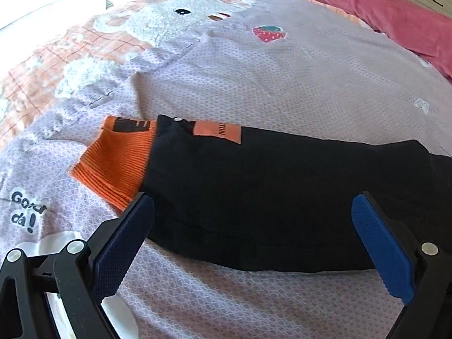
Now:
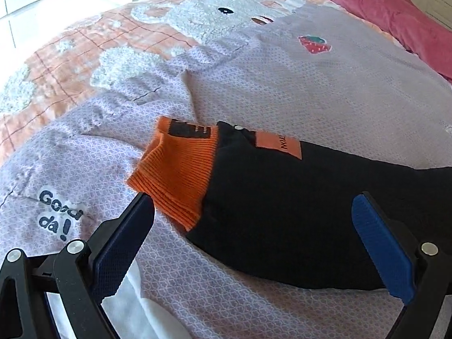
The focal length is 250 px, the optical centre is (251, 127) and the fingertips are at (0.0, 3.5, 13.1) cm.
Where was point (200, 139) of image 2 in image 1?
[139, 132]
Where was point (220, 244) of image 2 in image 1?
[159, 229]
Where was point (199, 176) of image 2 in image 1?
[137, 165]
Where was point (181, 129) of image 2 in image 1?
[124, 125]
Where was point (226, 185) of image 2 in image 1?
[162, 173]
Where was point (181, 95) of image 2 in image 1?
[129, 95]
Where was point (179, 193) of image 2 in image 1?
[116, 181]
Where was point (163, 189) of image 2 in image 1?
[102, 178]
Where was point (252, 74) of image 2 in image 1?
[200, 68]
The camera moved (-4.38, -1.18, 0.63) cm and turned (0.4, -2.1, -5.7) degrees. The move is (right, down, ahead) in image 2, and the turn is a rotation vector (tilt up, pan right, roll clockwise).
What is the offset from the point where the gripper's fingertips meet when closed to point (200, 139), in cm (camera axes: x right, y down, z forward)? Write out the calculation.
Same point in image 1: (139, 132)
Lens distortion: too large to triangulate
Depth by eye ~ 18.3 cm
Right of the camera = (x - centre x) * depth / focal length = (200 - 251) * 18.3 / 250 = -3.7 cm
Down from the camera = (y - centre y) * depth / focal length = (139 - 127) * 18.3 / 250 = 0.9 cm
From the fingertips = (right, down, depth) - fingertips = (-3.7, 0.9, 18.3) - (0.0, 3.5, 13.1) = (-3.7, -2.6, 5.2) cm
Would the fingertips close on that exact spot? no
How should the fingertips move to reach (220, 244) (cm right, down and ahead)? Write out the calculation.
Same point in image 1: (159, 229)
Lens distortion: too large to triangulate
Depth by eye ~ 14.1 cm
Right of the camera ~ -1.9 cm
Down from the camera ~ 7.2 cm
From the fingertips = (right, down, depth) - fingertips = (-1.9, 7.2, 14.1) - (0.0, 3.5, 13.1) = (-1.9, 3.7, 1.0) cm
Would the fingertips close on that exact spot? no
